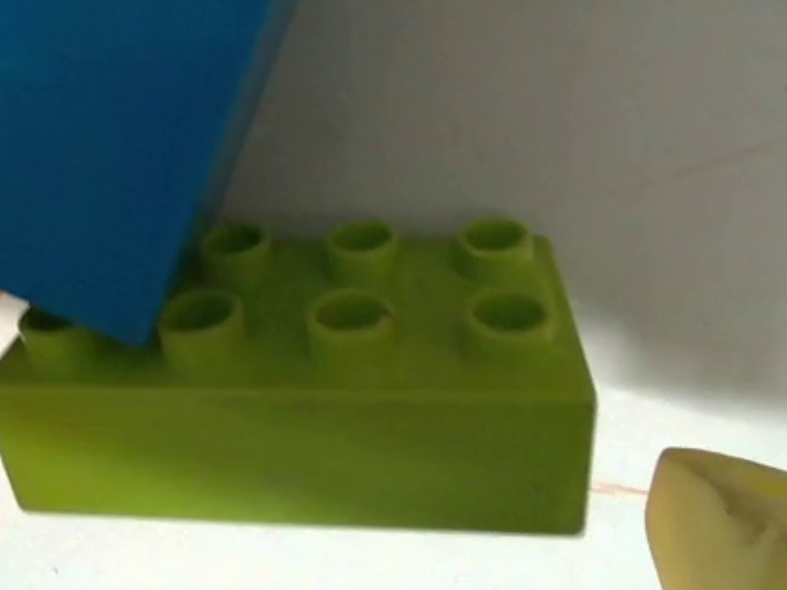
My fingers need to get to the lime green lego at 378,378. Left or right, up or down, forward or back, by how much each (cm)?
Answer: right 0.5, up 2.4 and back 0.9
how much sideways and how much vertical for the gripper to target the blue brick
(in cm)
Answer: left 2.0 and up 6.0
